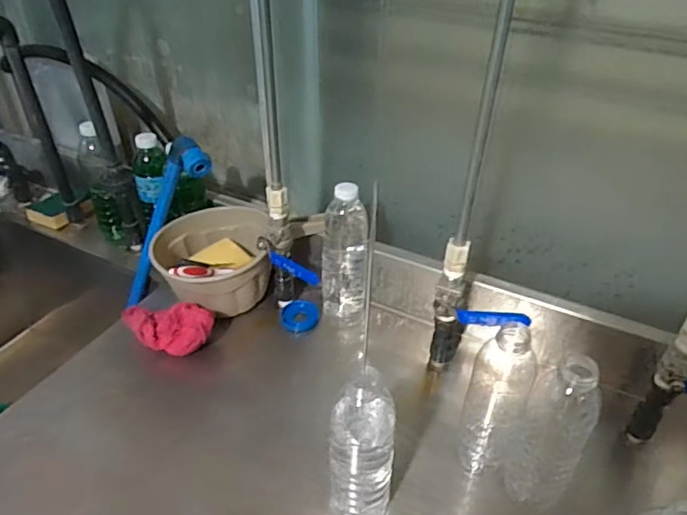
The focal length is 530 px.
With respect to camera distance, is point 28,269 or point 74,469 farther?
point 28,269

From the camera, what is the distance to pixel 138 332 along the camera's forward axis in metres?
0.73

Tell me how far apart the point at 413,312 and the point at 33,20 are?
100.6cm

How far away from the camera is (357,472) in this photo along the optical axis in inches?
20.35

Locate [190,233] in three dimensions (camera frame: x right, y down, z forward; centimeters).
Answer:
(-24.2, -3.8, 83.9)

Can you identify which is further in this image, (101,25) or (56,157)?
(101,25)

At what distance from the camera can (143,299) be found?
0.88 meters

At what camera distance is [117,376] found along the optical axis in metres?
0.75

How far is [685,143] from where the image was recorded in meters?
0.78

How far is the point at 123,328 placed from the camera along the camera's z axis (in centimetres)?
79.3

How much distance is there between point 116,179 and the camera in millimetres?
855

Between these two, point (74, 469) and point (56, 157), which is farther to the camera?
point (56, 157)

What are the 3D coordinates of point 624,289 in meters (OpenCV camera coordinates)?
(0.377, 0.043, 0.711)

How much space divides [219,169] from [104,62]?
0.32 metres

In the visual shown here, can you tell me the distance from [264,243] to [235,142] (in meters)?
0.34

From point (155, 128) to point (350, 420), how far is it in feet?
2.35

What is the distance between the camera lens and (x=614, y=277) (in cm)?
71.4

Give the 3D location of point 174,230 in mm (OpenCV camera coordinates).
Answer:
(-262, -41, 825)

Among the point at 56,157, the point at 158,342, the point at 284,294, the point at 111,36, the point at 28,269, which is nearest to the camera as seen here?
the point at 158,342

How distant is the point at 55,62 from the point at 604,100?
37.27 inches

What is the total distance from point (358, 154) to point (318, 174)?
0.07 m

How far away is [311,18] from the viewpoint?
2.528 feet

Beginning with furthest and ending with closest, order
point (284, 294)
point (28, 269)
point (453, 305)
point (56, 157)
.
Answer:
1. point (28, 269)
2. point (56, 157)
3. point (284, 294)
4. point (453, 305)
